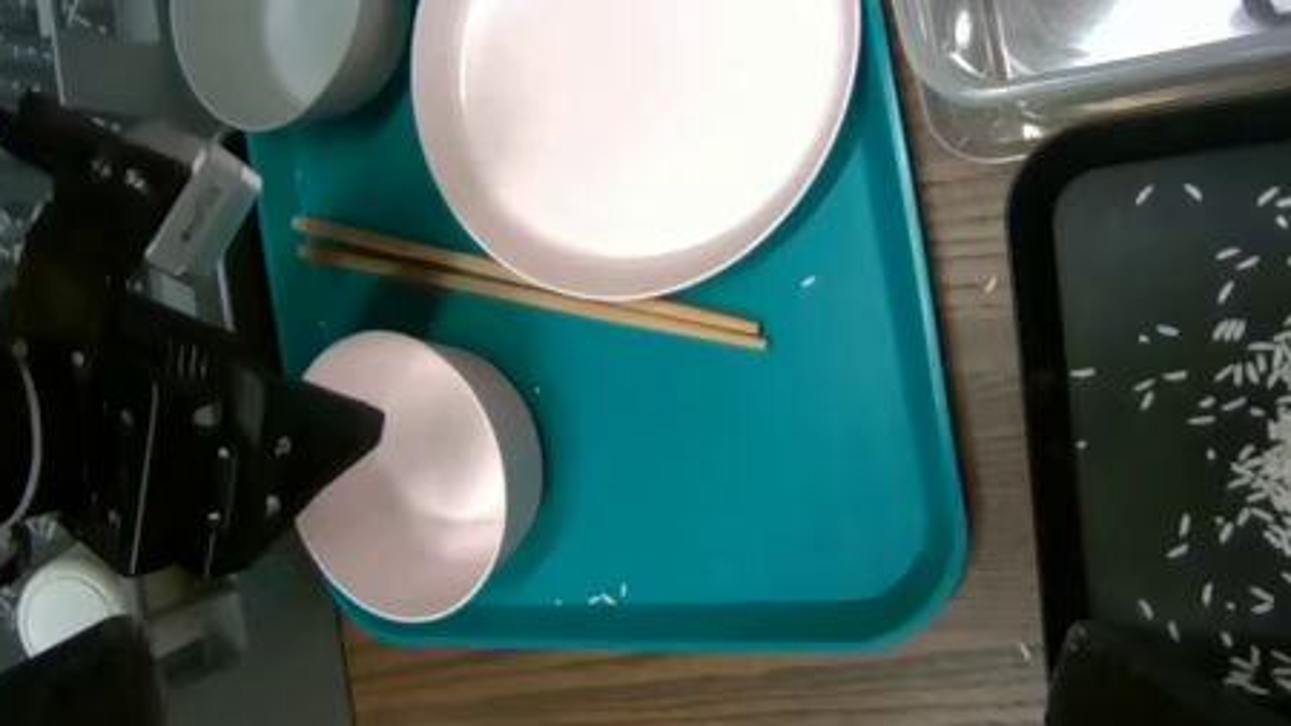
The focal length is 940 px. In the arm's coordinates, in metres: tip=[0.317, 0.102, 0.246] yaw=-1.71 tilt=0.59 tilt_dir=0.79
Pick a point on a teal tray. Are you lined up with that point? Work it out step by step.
Teal tray: at (753, 472)
Where the gripper would land: (945, 382)
Error right in the image ≈ -0.069 m
Error up in the image ≈ -0.041 m
Image right, in the arm's axes = (cos(yaw), sin(yaw)) = (cos(-1.71), sin(-1.71)) = (-0.139, -0.990)
Image up, in the arm's axes = (-sin(yaw), cos(yaw)) = (0.990, -0.139)
Move = error right × image right + error up × image up = -0.069 × (-0.139, -0.990) + (-0.041) × (0.990, -0.139) = (-0.031, 0.074) m
New position = tip + move = (0.317, 0.102) + (-0.031, 0.074) = (0.286, 0.176) m
Length of the move = √((-0.031)² + 0.074²) = 0.080 m
Lined up (within 0.02 m)? 0.080 ≥ 0.02, so no
